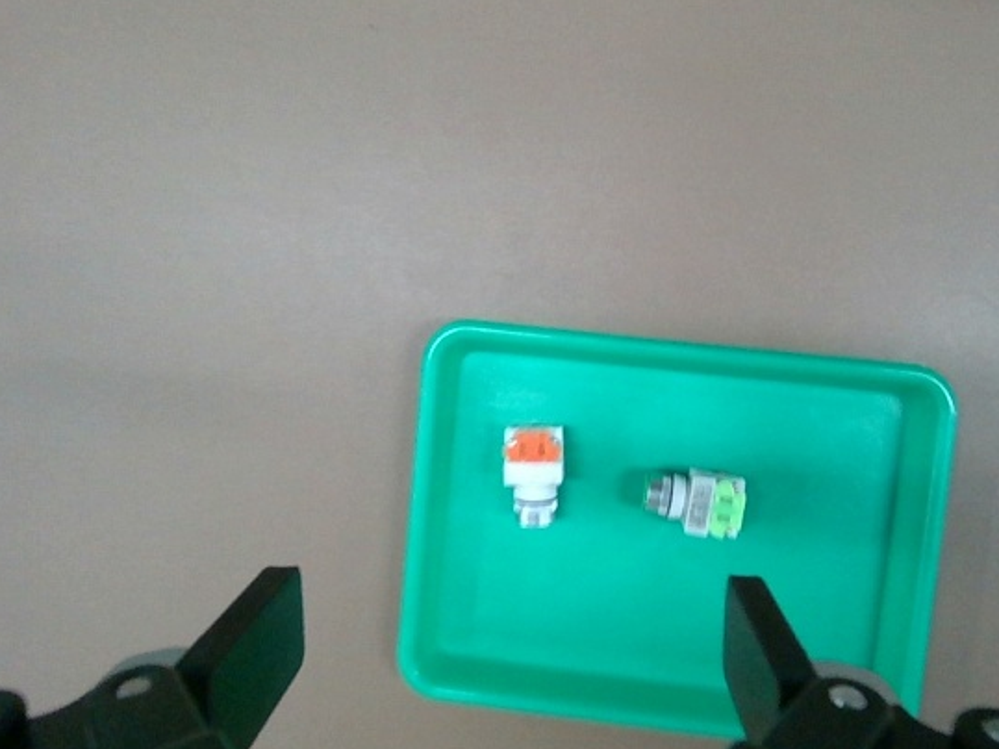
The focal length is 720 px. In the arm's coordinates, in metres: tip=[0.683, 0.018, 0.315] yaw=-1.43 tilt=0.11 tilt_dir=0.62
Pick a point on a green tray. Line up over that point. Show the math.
Green tray: at (831, 429)
Where the gripper would land: (570, 442)
Error right in the picture ~ 0.173 m
Error up in the picture ~ 0.007 m
Picture right, in the arm's axes = (cos(yaw), sin(yaw)) = (cos(-1.43), sin(-1.43)) = (0.140, -0.990)
Picture up, in the arm's axes = (-sin(yaw), cos(yaw)) = (0.990, 0.140)
Move = error right * picture right + error up * picture up = 0.173 * (0.140, -0.990) + 0.007 * (0.990, 0.140) = (0.031, -0.170) m
New position = tip + move = (0.683, 0.018) + (0.031, -0.170) = (0.714, -0.152) m
Distance to move = sqrt(0.031**2 + (-0.170)**2) = 0.173 m
Lined up already (within 0.02 m)? 0.173 >= 0.02, so no
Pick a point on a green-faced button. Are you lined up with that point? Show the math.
Green-faced button: at (705, 505)
Where the gripper would land: (570, 442)
Error right in the picture ~ 0.085 m
Error up in the picture ~ -0.037 m
Picture right, in the arm's axes = (cos(yaw), sin(yaw)) = (cos(-1.43), sin(-1.43)) = (0.140, -0.990)
Picture up, in the arm's axes = (-sin(yaw), cos(yaw)) = (0.990, 0.140)
Move = error right * picture right + error up * picture up = 0.085 * (0.140, -0.990) + (-0.037) * (0.990, 0.140) = (-0.025, -0.089) m
New position = tip + move = (0.683, 0.018) + (-0.025, -0.089) = (0.658, -0.071) m
Distance to move = sqrt((-0.025)**2 + (-0.089)**2) = 0.092 m
Lined up (within 0.02 m)? 0.092 >= 0.02, so no
